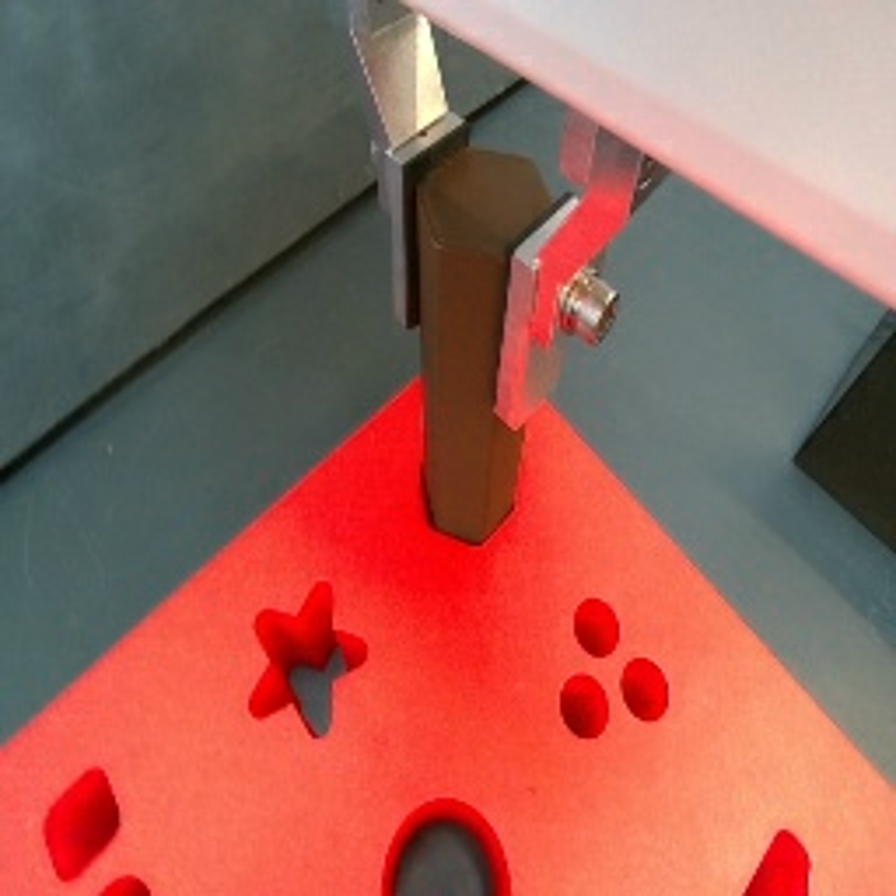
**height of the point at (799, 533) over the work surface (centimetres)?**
0.0

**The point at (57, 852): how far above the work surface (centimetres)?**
4.5

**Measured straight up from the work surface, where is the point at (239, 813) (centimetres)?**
4.9

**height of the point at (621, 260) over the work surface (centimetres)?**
0.0

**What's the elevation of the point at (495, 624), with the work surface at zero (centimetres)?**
4.9

